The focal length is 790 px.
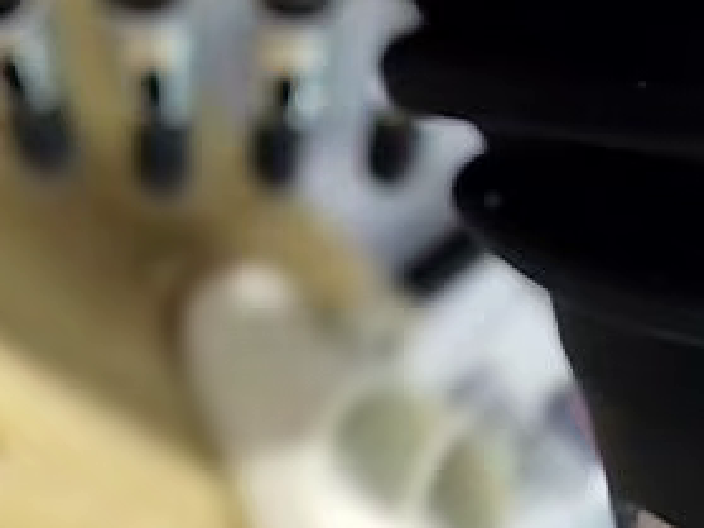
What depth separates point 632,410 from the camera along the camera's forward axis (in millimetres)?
94

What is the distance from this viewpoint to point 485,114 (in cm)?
7.7

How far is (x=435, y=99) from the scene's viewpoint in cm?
8.0

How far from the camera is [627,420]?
96mm

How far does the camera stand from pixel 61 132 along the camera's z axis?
155mm

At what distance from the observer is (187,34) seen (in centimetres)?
14.0

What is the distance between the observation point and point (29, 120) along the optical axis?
0.144 metres
